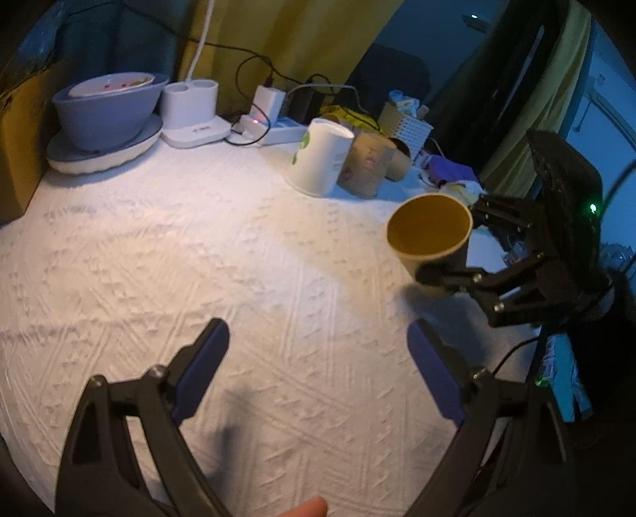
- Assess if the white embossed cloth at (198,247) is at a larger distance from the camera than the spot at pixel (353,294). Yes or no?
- no
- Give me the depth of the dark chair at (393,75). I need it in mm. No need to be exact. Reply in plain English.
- 543 millimeters from the camera.
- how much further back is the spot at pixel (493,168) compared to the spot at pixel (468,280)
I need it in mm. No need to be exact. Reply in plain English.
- About 714 millimeters.
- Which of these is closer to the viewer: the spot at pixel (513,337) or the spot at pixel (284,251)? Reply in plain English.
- The closer one is the spot at pixel (284,251).
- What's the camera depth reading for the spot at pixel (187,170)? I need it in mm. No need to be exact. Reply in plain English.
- It's about 238 millimeters away.
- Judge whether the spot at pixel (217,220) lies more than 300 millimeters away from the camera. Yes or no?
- no
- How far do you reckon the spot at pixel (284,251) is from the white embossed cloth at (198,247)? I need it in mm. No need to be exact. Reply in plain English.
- Somewhere around 74 millimeters.
